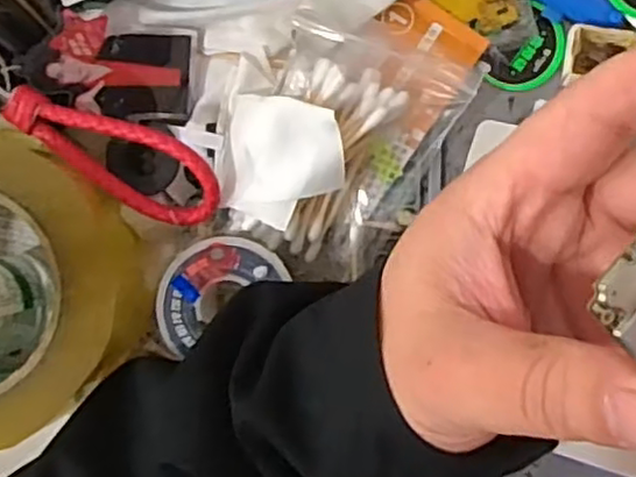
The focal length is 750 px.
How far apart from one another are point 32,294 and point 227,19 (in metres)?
0.133

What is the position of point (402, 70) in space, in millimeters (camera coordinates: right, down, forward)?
(35, -69, 299)

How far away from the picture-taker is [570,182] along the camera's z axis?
18.4 cm

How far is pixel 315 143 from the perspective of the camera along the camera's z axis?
28.3 cm

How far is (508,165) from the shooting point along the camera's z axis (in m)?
0.189

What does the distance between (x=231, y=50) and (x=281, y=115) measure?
1.53 inches

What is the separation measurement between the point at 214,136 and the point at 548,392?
18.5 cm

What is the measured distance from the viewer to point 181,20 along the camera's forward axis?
30.0 centimetres

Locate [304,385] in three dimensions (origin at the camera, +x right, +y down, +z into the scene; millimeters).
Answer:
(-3, 43, 226)

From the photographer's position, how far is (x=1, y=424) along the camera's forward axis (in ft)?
0.954

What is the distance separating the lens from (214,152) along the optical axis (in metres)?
0.306

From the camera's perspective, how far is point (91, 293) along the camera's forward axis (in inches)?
11.26

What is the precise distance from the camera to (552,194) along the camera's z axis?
0.187 metres

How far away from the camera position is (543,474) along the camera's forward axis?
1.014 ft

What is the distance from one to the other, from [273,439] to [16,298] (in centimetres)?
12.4

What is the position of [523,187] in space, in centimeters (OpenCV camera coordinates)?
(5.3, -1.3, 18.9)
